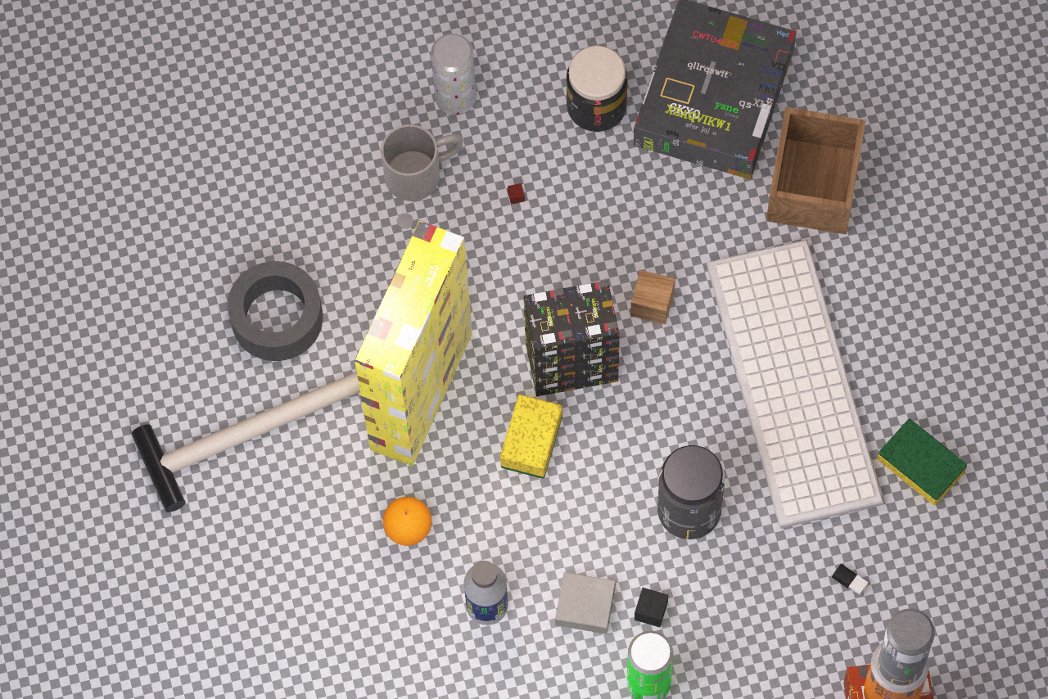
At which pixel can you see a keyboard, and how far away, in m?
(794, 384), 4.308 m

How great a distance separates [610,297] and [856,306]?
13.91 inches

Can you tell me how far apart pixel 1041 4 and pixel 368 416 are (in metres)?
1.054

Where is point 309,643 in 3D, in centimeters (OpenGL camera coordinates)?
(-25.8, -35.5, -421.3)

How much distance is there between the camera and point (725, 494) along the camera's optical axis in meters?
4.272

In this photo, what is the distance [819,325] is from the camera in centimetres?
433.3

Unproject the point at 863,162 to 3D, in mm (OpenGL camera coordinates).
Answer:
(430, 237, -4431)

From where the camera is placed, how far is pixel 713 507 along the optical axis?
13.654ft

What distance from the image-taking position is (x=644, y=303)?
4.317 metres

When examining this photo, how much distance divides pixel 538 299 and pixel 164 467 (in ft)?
1.663

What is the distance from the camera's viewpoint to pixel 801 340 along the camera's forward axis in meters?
4.326

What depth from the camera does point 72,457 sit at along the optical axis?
14.121ft

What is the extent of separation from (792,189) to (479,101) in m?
0.416

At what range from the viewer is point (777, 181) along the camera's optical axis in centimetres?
433.5

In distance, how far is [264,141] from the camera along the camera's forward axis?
175.41 inches
